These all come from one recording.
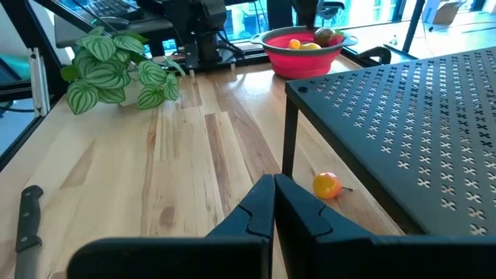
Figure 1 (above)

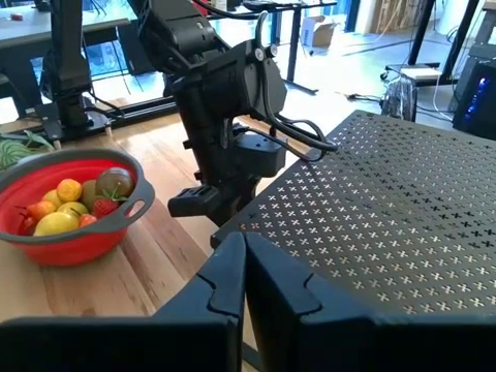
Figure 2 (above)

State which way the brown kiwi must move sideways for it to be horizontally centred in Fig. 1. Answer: left
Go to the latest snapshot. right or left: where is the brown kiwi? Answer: left
